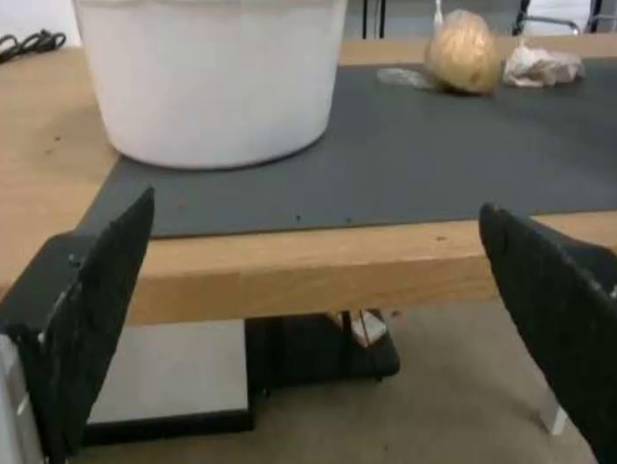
Relative to the camera, pixel (360, 32) is deeper than pixel (283, 198) by 104.0 inches.
Comparing how far pixel (69, 363) and pixel (613, 229) are from the camera, the farther is pixel (613, 229).
The estimated depth of pixel (211, 187) from the camera is 10.6 inches.
Pixel (4, 58) sits 24.8 inches from the camera.
